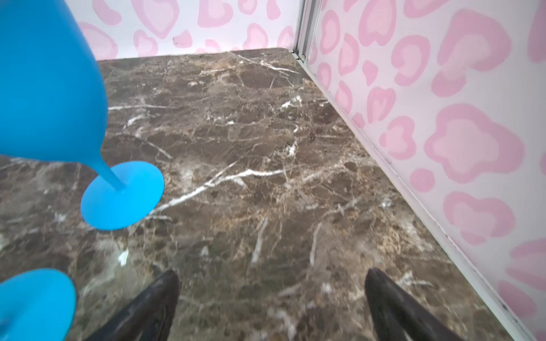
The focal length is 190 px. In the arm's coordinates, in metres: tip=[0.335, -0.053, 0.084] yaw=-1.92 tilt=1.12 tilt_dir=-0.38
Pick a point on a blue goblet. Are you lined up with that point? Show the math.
Blue goblet: pixel (54, 102)
Going straight down, the gripper lands at: (263, 298)
Offset right in the image: about -0.110 m
Offset up in the image: about 0.066 m
Image right, in the arm's axes = (cos(yaw), sin(yaw)) = (cos(-1.92), sin(-1.92)) = (-0.342, -0.940)
Image up, in the arm's axes = (-sin(yaw), cos(yaw)) = (0.940, -0.342)
Move = offset right * image right + offset up * image up = -0.110 * (-0.342, -0.940) + 0.066 * (0.940, -0.342) = (0.100, 0.081) m
New position = tip + move = (0.335, -0.053) + (0.100, 0.081) = (0.435, 0.028) m
Distance to move = sqrt(0.100^2 + 0.081^2) = 0.129 m
Lined up (within 0.02 m)? 0.129 >= 0.02, so no
